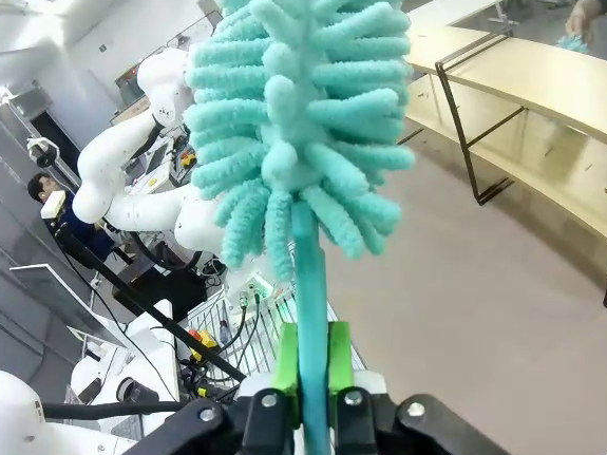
Q: distance between the teal fluffy duster located at x=300, y=111 and the surface at x=92, y=220? A rough figure will do. Tell me briefly. Answer: Looks like 1101 mm.
What's the range from the camera to the shelves located at x=542, y=84? A rough figure will do. Answer in a sentence. Answer: I'd estimate 472 mm.
What is the distance between the camera and the surface at x=603, y=125? A rough figure will do. Tell me briefly. Answer: Depth: 359 mm.
